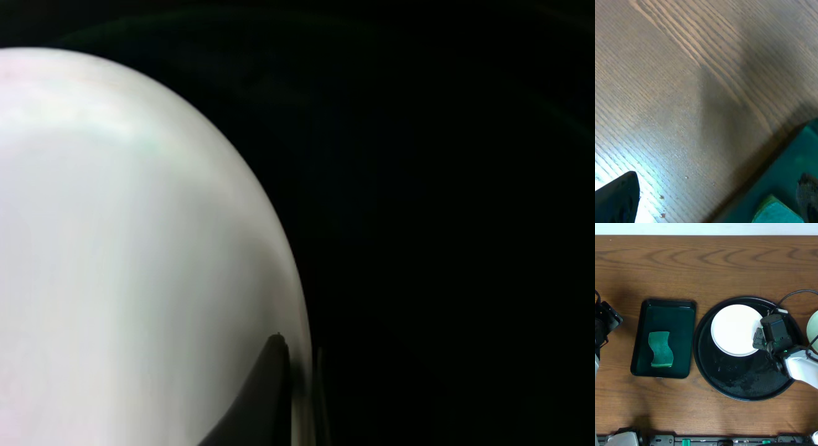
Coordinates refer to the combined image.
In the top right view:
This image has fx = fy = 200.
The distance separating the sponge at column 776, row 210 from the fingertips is 17.7 cm.
